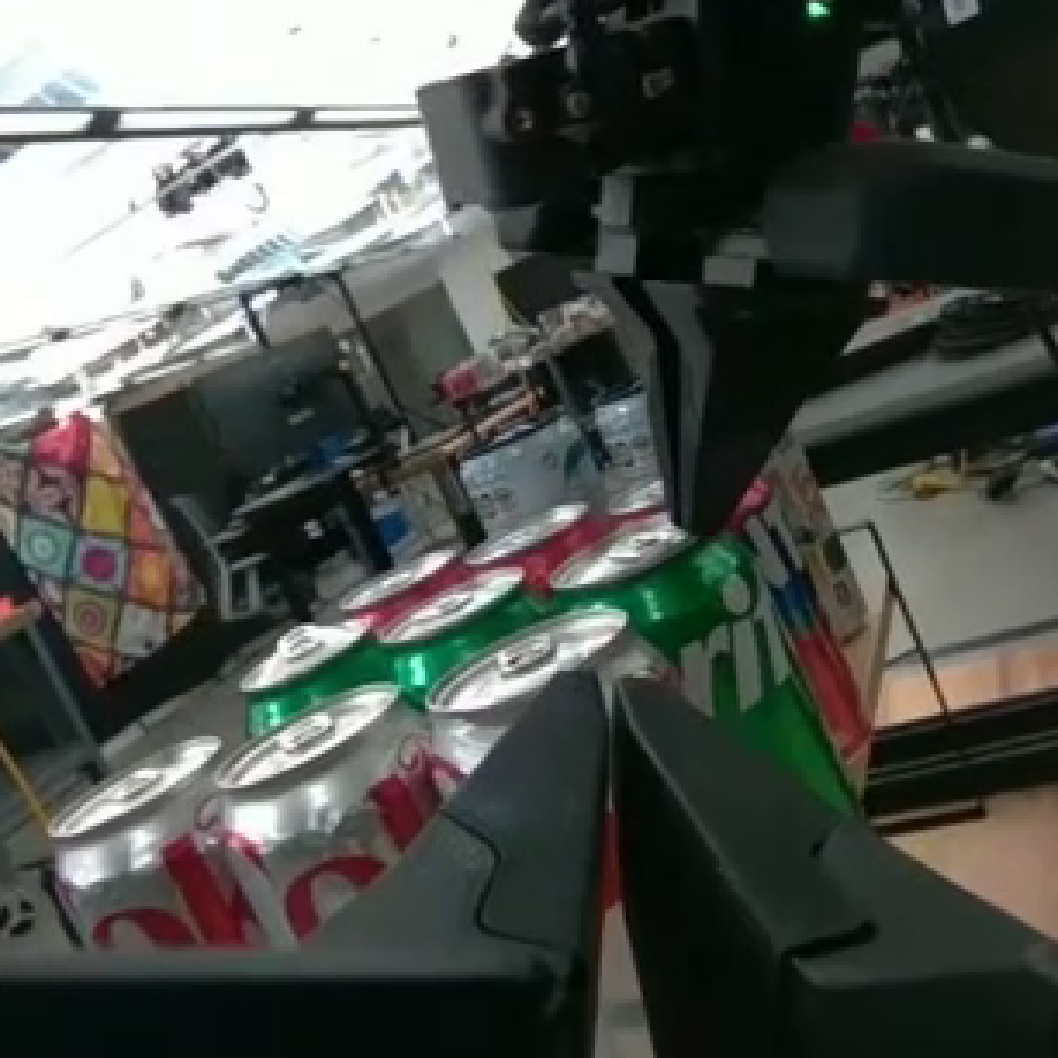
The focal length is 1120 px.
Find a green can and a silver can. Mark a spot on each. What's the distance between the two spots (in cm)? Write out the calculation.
Green can: pixel (475, 613), depth ≈ 35.8 cm
Silver can: pixel (143, 883), depth ≈ 30.3 cm
Gap in the image plane ≈ 11.3 cm
Depth gap = 35.8 - 30.3 = 5.5 cm
Distance = √(gap in the image plane² + depth gap²) = √(11.3² + 5.5²) = 12.6 cm
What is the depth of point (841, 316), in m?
0.292
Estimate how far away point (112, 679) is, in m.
5.387
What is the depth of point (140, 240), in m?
4.919
